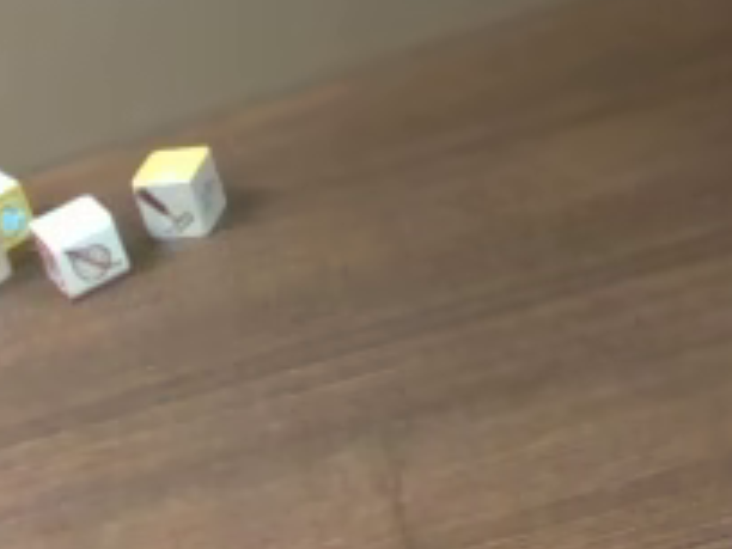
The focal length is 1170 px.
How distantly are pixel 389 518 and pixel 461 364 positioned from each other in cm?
7.2

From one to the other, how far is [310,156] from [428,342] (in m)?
0.167

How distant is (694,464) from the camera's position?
0.357 m

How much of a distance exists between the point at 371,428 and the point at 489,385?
42 mm

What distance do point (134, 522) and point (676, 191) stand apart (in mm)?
243

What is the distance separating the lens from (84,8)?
1.917ft

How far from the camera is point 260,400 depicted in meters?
0.419

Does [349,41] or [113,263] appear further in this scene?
[349,41]

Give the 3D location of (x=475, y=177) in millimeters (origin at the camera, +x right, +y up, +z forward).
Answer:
(45, 43, 517)

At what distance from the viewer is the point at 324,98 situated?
614 mm

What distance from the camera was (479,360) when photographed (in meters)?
0.415

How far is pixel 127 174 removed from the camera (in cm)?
59.2

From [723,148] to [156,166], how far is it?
23.8cm

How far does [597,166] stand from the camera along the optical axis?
502 mm

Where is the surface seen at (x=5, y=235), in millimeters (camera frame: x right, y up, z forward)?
(-170, 18, 531)

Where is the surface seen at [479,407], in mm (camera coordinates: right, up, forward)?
(34, -42, 394)

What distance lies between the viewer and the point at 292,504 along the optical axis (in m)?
0.374

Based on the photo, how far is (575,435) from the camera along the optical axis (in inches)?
14.78

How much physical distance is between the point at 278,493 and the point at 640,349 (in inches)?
4.99

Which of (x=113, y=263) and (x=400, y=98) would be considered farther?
(x=400, y=98)
